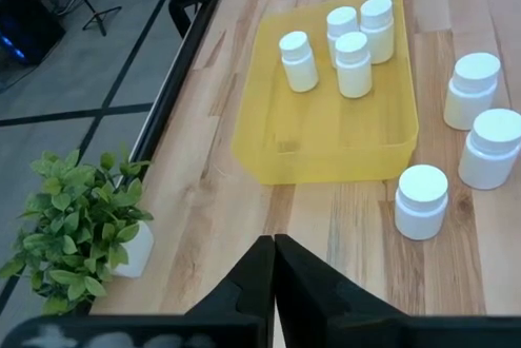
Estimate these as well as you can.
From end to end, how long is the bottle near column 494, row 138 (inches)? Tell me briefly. 3.0 in or so.
